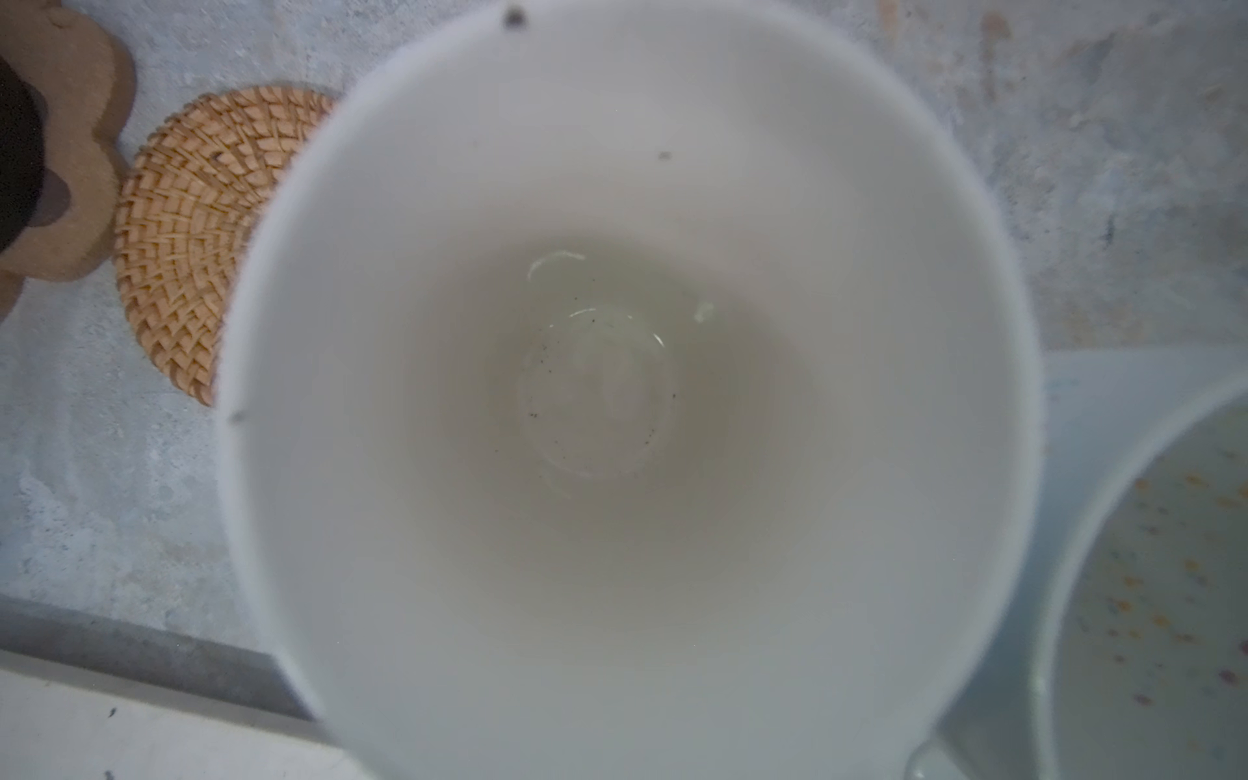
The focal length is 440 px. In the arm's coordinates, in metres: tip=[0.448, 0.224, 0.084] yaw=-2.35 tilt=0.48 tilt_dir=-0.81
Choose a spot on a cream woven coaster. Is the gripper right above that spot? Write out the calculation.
Cream woven coaster: at (210, 164)
Spot straight below the gripper: (582, 539)
Offset right in the picture: about -0.125 m
Offset up in the picture: about 0.124 m
Picture right, in the arm's axes = (cos(yaw), sin(yaw)) = (cos(-2.35), sin(-2.35)) = (-0.703, -0.711)
Picture up, in the arm's axes = (-sin(yaw), cos(yaw)) = (0.711, -0.703)
Move = offset right * picture right + offset up * picture up = -0.125 * (-0.703, -0.711) + 0.124 * (0.711, -0.703) = (0.176, 0.002) m
New position = tip + move = (0.448, 0.224) + (0.176, 0.002) = (0.624, 0.226) m
Distance to move = sqrt(0.176^2 + 0.002^2) = 0.176 m
Lined up (within 0.02 m)? 0.176 >= 0.02, so no
